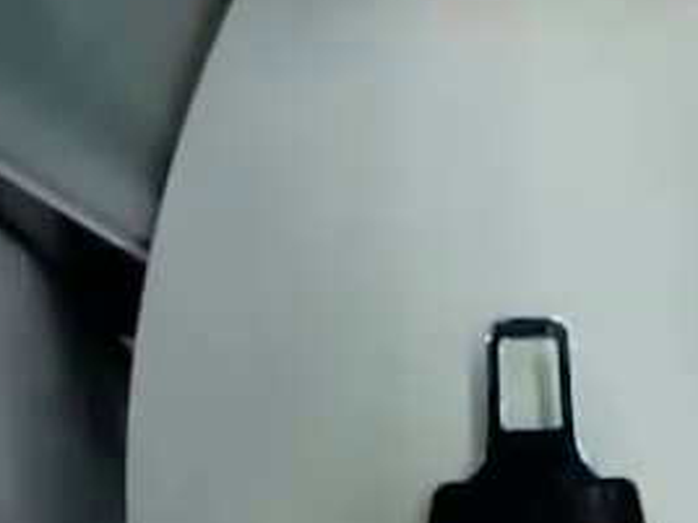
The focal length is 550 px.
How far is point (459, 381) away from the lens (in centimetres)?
14.6

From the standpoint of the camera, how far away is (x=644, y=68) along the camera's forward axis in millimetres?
191

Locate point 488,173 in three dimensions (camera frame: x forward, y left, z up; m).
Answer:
(0.180, -0.045, 0.030)

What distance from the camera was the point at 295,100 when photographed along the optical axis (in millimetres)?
224

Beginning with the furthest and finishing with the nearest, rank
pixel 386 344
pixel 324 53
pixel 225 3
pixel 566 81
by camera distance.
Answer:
1. pixel 225 3
2. pixel 324 53
3. pixel 566 81
4. pixel 386 344

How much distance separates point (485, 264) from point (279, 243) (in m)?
0.069

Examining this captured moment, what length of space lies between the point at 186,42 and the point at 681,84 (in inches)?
9.86

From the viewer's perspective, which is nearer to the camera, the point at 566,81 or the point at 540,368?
the point at 540,368

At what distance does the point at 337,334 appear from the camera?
0.164m

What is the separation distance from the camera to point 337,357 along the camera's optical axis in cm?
16.0

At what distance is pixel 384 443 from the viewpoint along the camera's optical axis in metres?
0.143

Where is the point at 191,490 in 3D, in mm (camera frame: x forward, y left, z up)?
(152, 51, -65)

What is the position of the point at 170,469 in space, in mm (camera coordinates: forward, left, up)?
(157, 59, -60)

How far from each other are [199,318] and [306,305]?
0.039 meters

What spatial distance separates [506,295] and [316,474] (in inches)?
2.95

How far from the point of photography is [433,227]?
6.85 inches

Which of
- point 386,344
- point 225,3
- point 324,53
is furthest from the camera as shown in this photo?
point 225,3

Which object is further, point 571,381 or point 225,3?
point 225,3

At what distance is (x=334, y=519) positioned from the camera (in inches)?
5.38

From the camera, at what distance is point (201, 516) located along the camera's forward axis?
147mm

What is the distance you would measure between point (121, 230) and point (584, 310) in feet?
0.566

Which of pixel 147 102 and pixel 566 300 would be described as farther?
pixel 147 102

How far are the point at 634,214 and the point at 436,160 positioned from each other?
6.9 cm
